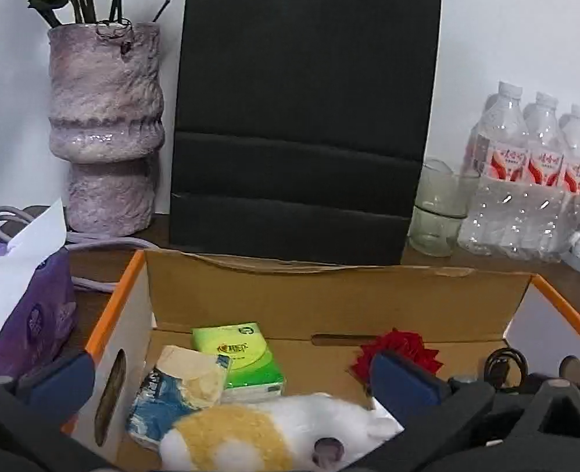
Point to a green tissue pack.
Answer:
(240, 357)

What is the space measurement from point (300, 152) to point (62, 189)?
35.3 centimetres

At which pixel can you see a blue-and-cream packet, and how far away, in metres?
[179,391], 0.234 metres

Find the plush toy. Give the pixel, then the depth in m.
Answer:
(272,438), 0.183 m

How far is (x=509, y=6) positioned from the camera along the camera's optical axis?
1.518ft

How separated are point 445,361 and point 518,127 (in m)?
0.33

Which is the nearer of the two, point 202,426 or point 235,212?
point 202,426

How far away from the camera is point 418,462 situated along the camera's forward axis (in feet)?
0.21

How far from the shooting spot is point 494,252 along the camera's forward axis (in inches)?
21.90

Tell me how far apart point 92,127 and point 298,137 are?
0.21m

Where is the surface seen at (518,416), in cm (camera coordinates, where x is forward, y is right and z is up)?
(8.4, 5.4, -4.0)

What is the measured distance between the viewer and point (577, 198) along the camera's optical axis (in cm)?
51.3

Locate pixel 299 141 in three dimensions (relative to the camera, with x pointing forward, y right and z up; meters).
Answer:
(0.425, 0.011, 0.093)

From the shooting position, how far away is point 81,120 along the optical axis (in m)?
0.39

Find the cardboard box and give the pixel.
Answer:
(330, 298)

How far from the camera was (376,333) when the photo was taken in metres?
0.34

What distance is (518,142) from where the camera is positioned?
48.8 cm

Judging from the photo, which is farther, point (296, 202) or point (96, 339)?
point (296, 202)

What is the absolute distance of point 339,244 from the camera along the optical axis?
461 millimetres

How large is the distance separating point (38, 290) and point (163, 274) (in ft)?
0.30

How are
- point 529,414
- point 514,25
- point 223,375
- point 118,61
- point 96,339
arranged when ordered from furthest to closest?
point 514,25
point 118,61
point 223,375
point 96,339
point 529,414
